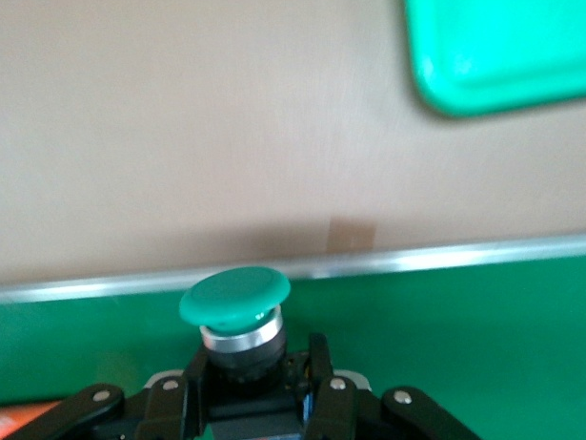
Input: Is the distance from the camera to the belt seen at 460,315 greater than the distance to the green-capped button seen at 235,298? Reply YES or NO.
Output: YES
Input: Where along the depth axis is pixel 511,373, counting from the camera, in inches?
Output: roughly 7.6 inches
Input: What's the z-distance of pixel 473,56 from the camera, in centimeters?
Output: roughly 21.5 centimeters
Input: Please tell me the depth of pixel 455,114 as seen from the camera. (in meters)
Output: roughly 0.201 meters
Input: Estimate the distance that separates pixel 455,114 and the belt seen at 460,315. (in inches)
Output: roughly 4.2 inches
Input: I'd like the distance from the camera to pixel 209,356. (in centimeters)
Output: roughly 13.2 centimeters
